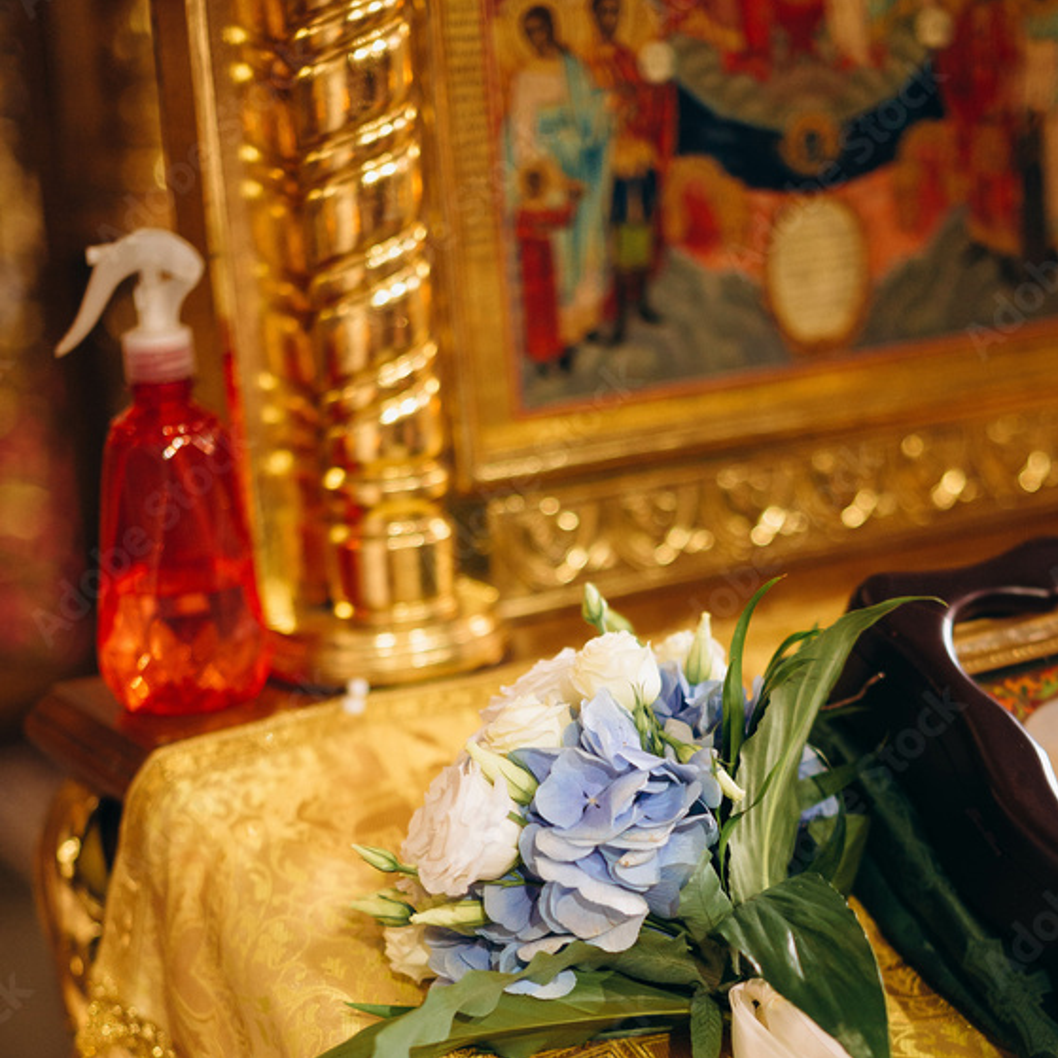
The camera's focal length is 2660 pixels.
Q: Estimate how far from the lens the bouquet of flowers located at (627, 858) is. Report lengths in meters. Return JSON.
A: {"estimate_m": 1.15}
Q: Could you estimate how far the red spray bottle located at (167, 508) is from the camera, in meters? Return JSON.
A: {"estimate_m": 1.45}
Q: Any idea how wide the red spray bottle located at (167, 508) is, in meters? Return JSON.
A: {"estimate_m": 0.08}
